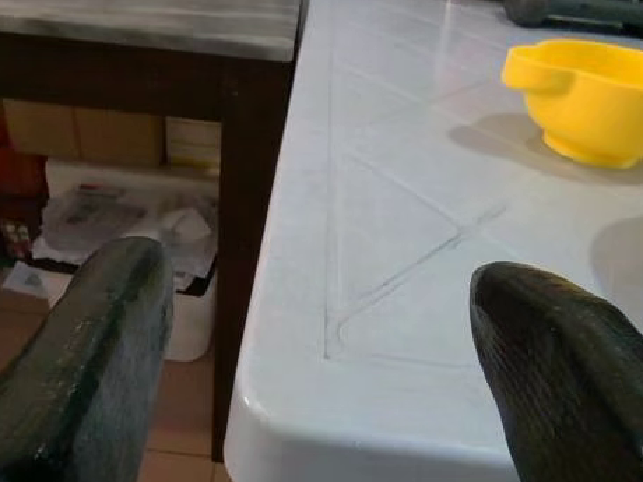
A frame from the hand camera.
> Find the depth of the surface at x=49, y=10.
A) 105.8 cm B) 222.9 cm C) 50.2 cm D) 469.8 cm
C
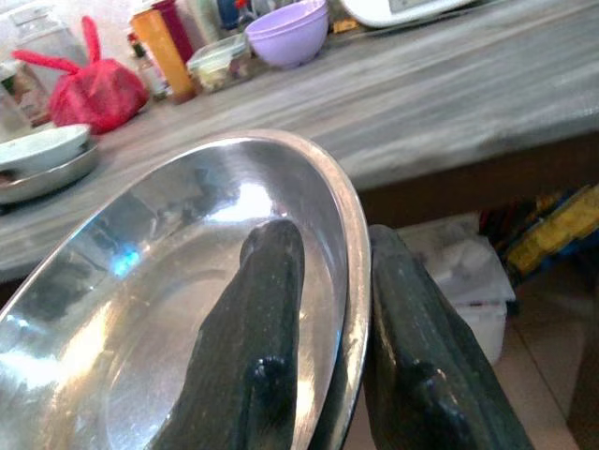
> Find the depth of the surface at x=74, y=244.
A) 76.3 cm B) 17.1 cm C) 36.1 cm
B
